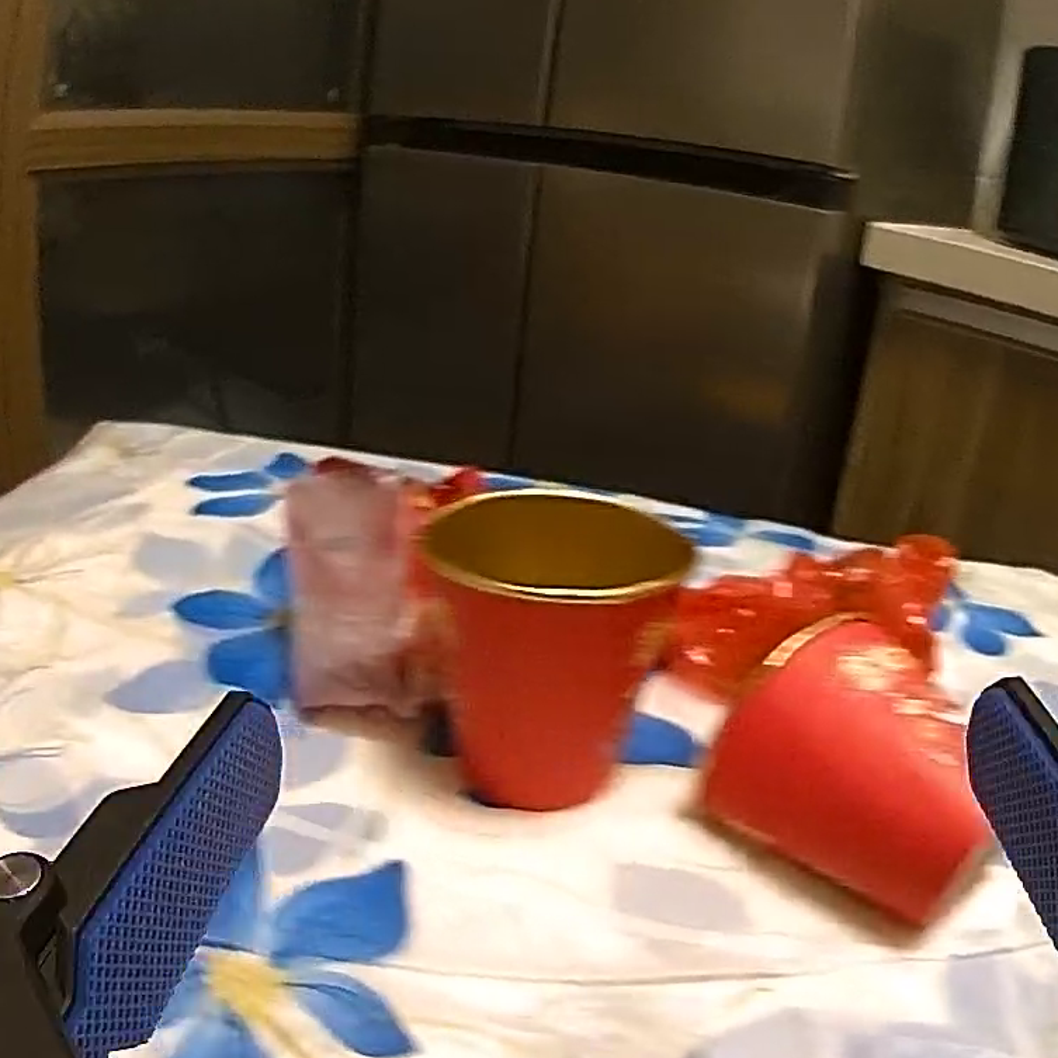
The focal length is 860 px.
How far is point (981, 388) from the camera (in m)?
0.877
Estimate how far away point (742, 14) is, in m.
0.784
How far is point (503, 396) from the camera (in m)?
1.091
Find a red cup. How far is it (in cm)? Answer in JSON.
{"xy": [537, 648], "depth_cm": 22.1}
